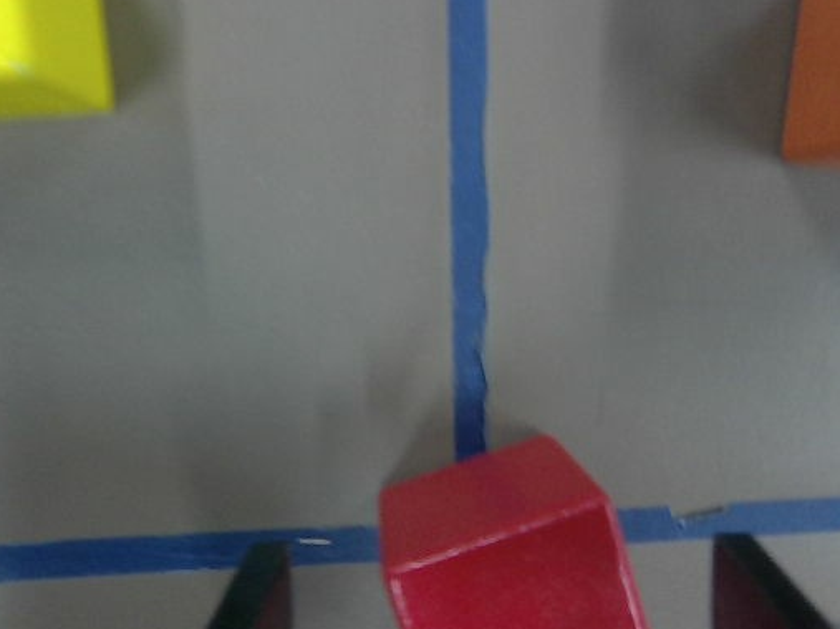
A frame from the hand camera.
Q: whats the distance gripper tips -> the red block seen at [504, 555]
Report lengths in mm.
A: 7
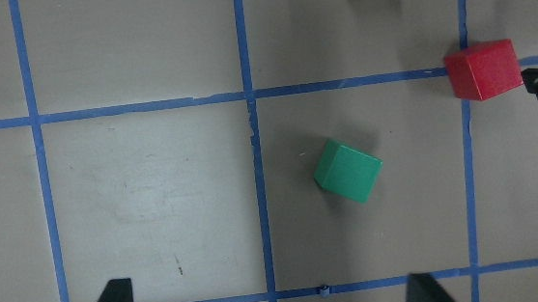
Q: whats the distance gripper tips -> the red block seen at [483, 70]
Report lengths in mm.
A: 393
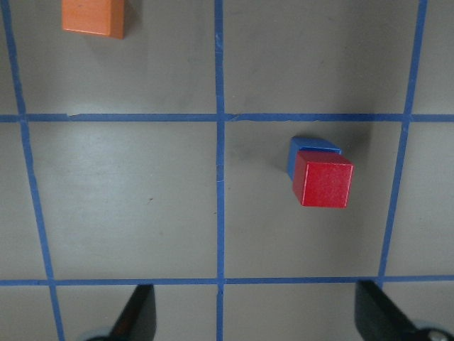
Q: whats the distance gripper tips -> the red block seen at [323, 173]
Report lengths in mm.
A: 208
